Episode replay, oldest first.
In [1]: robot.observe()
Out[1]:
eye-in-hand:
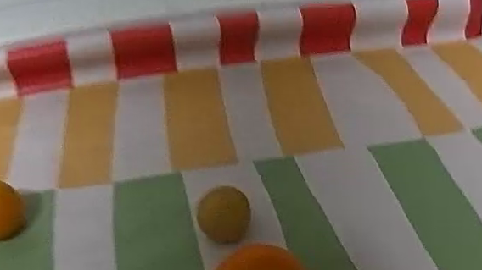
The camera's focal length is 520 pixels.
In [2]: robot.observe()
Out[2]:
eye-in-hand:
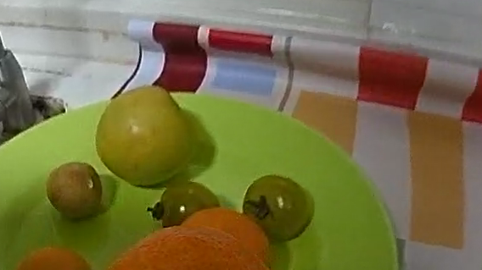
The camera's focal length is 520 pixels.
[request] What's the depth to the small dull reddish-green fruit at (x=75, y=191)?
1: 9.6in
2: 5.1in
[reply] 1
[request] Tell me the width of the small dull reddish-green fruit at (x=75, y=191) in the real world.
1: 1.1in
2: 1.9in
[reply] 1
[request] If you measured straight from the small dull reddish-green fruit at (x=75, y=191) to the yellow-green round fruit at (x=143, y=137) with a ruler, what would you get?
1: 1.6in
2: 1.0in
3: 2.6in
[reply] 1
